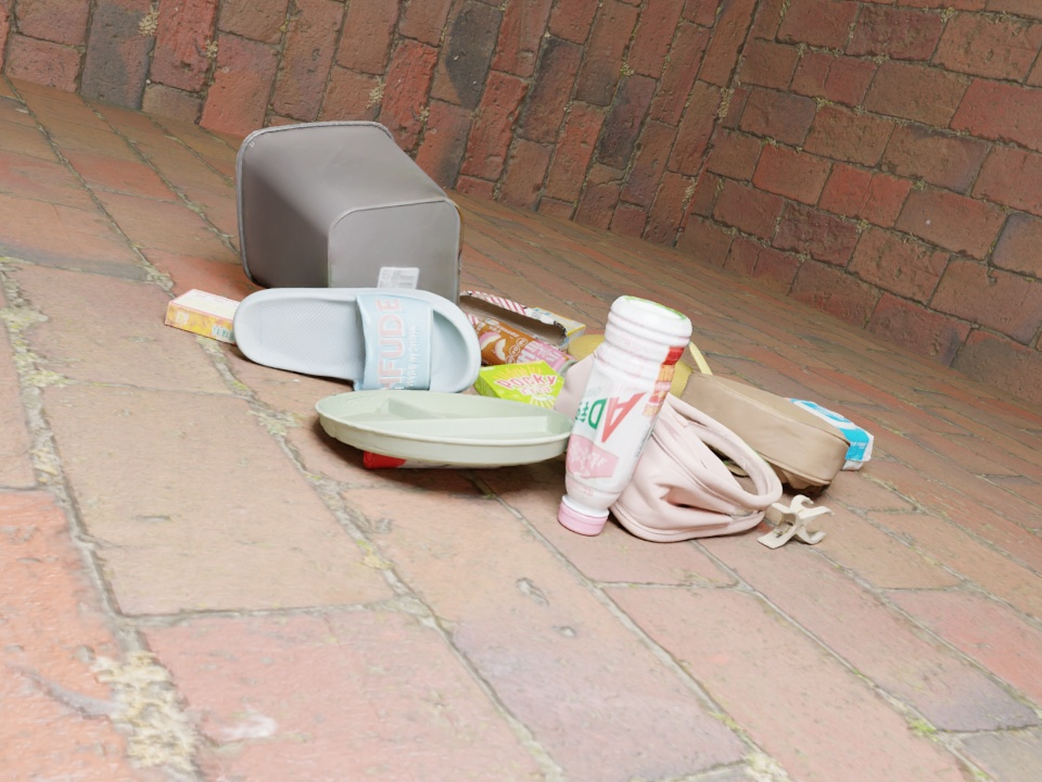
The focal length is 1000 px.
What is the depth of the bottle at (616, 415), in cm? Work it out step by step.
Edge pixels: (657, 304), (567, 529)
True size across the view ~ 20.0 cm
Size in pixels = sqrt((657 - 567)**2 + (529 - 304)**2) = 242 px
Distance from the camera = focal length * true size / size in pixels = 1000 * 20.0 / 242 = 82.6 cm
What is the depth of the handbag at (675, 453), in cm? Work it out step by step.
Edge pixels: (558, 393), (760, 522)
True size across the view ~ 23.2 cm
Size in pixels = sqrt((760 - 558)**2 + (522 - 393)**2) = 240 px
Distance from the camera = focal length * true size / size in pixels = 1000 * 23.2 / 240 = 96.7 cm
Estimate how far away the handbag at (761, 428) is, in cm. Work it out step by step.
Edge pixels: (687, 380), (840, 471)
True size across the view ~ 20.7 cm
Size in pixels = sqrt((840 - 687)**2 + (471 - 380)**2) = 178 px
Distance from the camera = focal length * true size / size in pixels = 1000 * 20.7 / 178 = 116.3 cm
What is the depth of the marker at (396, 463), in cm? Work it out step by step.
Edge pixels: (364, 452), (497, 466)
True size across the view ~ 11.7 cm
Size in pixels = sqrt((497 - 364)**2 + (466 - 452)**2) = 134 px
Distance from the camera = focal length * true size / size in pixels = 1000 * 11.7 / 134 = 87.3 cm
